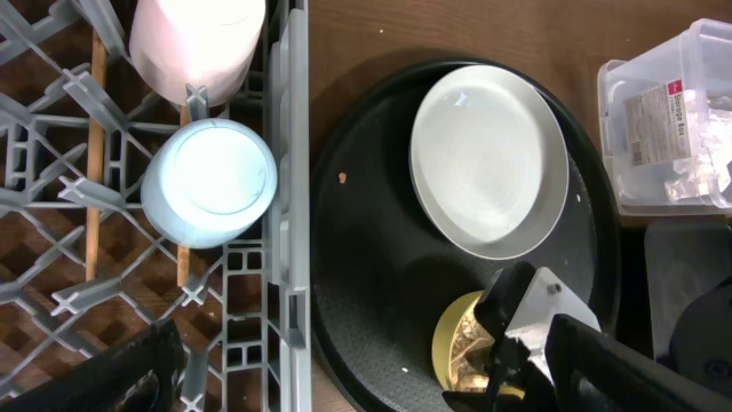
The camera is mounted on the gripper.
gripper tip distance to the pink cup located at (195,40) - 17.8 cm.
gripper tip distance to the blue cup located at (209,183) - 12.2 cm.
